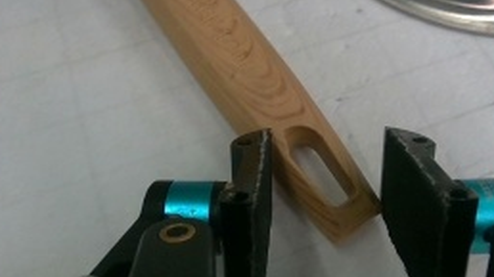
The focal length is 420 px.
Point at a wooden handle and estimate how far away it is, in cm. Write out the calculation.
Position in the image: (249, 83)
Endpoints: (209, 92), (269, 46)
Apparent size = √((269 - 209)² + (92 - 46)²) = 76 px
Actual size ≈ 2.1 cm
Depth = focal length · actual size / apparent size = 420 · 2.1 / 76 = 11.6 cm
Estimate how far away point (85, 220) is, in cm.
11.0
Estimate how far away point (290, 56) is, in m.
0.133
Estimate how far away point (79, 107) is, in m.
0.123
